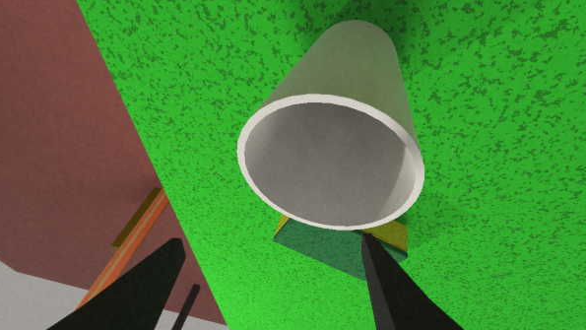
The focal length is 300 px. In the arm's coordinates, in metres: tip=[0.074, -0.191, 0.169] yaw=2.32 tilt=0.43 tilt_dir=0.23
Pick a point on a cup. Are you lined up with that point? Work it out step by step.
Cup: at (336, 142)
Where the gripper would land: (326, 86)
Gap right in the picture ≈ 0.013 m
Gap up in the picture ≈ -0.014 m
Picture right, in the arm's axes = (cos(yaw), sin(yaw)) = (cos(2.32), sin(2.32)) = (-0.681, 0.732)
Picture up, in the arm's axes = (-sin(yaw), cos(yaw)) = (-0.732, -0.681)
Move = gap right · picture right + gap up · picture up = 0.013 · (-0.681, 0.732) + (-0.014) · (-0.732, -0.681) = (0.001, 0.019) m
New position = tip + move = (0.074, -0.191) + (0.001, 0.019) = (0.075, -0.172) m
Length of the move = √(0.001² + 0.019²) = 0.019 m
Lined up (within 0.02 m)? 0.019 < 0.02, so yes
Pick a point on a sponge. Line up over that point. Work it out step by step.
Sponge: at (341, 243)
Where the gripper would land: (326, 86)
Gap right in the picture ≈ 0.020 m
Gap up in the picture ≈ -0.135 m
Picture right, in the arm's axes = (cos(yaw), sin(yaw)) = (cos(2.32), sin(2.32)) = (-0.681, 0.732)
Picture up, in the arm's axes = (-sin(yaw), cos(yaw)) = (-0.732, -0.681)
Move = gap right · picture right + gap up · picture up = 0.020 · (-0.681, 0.732) + (-0.135) · (-0.732, -0.681) = (0.085, 0.107) m
New position = tip + move = (0.074, -0.191) + (0.085, 0.107) = (0.159, -0.084) m
Length of the move = √(0.085² + 0.107²) = 0.137 m
Lined up to begin with (within 0.02 m)? 0.137 ≥ 0.02, so no
